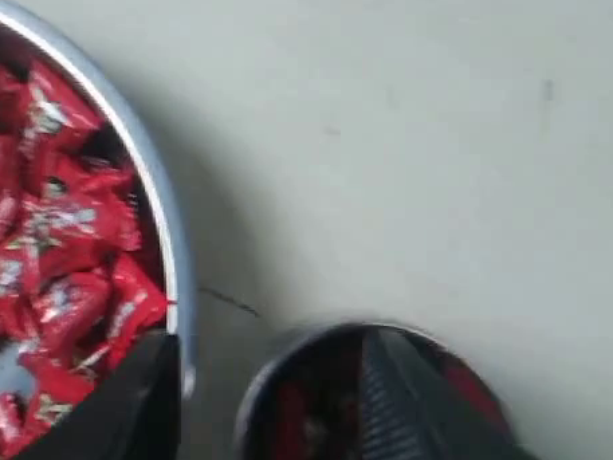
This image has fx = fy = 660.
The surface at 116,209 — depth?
Around 0.209 metres.
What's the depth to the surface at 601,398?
Around 0.233 metres.
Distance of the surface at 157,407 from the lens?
Around 0.098 metres.
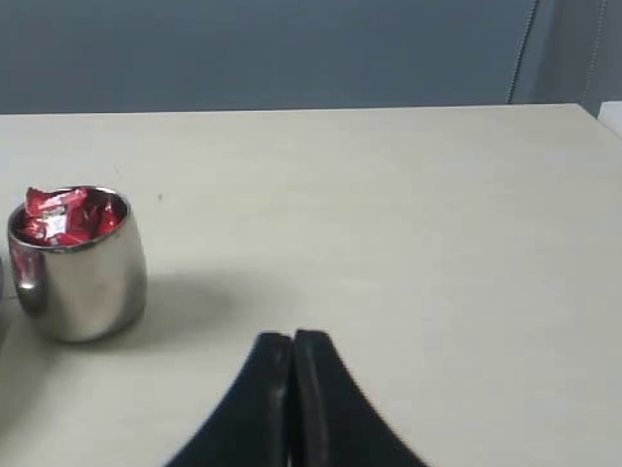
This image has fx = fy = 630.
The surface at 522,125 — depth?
Around 0.650 metres.
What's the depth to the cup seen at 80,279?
Around 0.347 metres.
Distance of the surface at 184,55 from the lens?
Around 0.904 metres.
